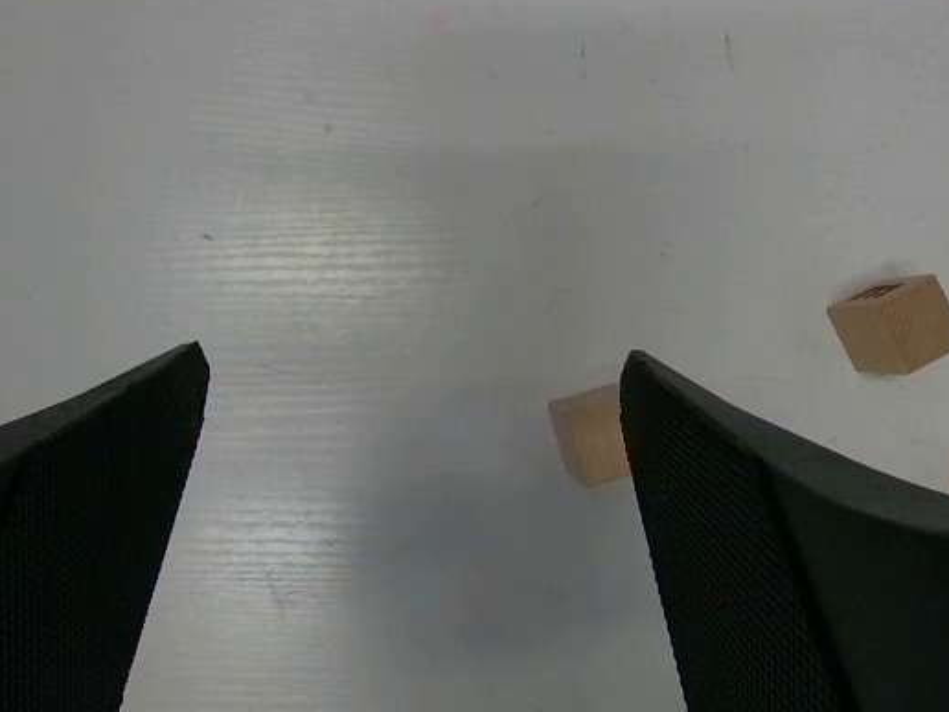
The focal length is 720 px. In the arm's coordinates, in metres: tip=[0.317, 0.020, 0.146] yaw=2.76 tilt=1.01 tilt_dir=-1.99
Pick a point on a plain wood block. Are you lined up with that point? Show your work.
Plain wood block: pixel (589, 431)
Where the gripper would land, going straight down: (405, 365)
Offset right in the picture ≈ 0.067 m
Offset up in the picture ≈ -0.024 m
Picture right, in the arm's axes = (cos(yaw), sin(yaw)) = (cos(2.76), sin(2.76)) = (-0.928, 0.372)
Picture up, in the arm's axes = (-sin(yaw), cos(yaw)) = (-0.372, -0.928)
Move = offset right * picture right + offset up * picture up = 0.067 * (-0.928, 0.372) + (-0.024) * (-0.372, -0.928) = (-0.053, 0.047) m
Target = tip + move = (0.317, 0.020) + (-0.053, 0.047) = (0.264, 0.067) m
Length of the move = sqrt((-0.053)^2 + 0.047^2) = 0.071 m
Lined up (within 0.02 m)? 0.071 >= 0.02, so no
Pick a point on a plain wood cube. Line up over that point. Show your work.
Plain wood cube: pixel (894, 326)
Where the gripper would land, going straight down: (405, 365)
Offset right in the picture ≈ 0.185 m
Offset up in the picture ≈ 0.016 m
Picture right, in the arm's axes = (cos(yaw), sin(yaw)) = (cos(2.76), sin(2.76)) = (-0.928, 0.372)
Picture up, in the arm's axes = (-sin(yaw), cos(yaw)) = (-0.372, -0.928)
Move = offset right * picture right + offset up * picture up = 0.185 * (-0.928, 0.372) + 0.016 * (-0.372, -0.928) = (-0.178, 0.054) m
Target = tip + move = (0.317, 0.020) + (-0.178, 0.054) = (0.139, 0.074) m
Length of the move = sqrt((-0.178)^2 + 0.054^2) = 0.186 m
Lined up before moving (within 0.02 m)? 0.186 >= 0.02, so no
